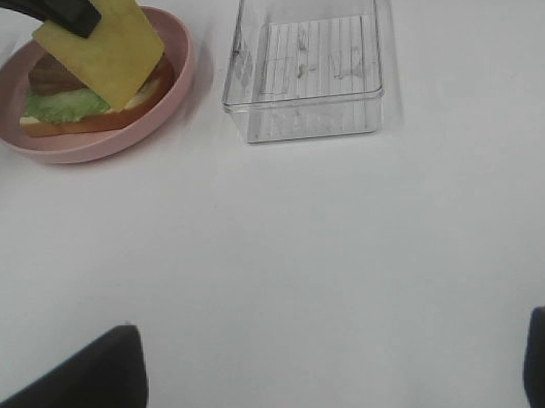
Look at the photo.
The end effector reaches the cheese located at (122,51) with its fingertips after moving 16.5 centimetres to the left, 4.8 centimetres up and 36.8 centimetres forward.
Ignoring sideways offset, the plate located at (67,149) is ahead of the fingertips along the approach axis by 33.5 centimetres.
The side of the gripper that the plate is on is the left.
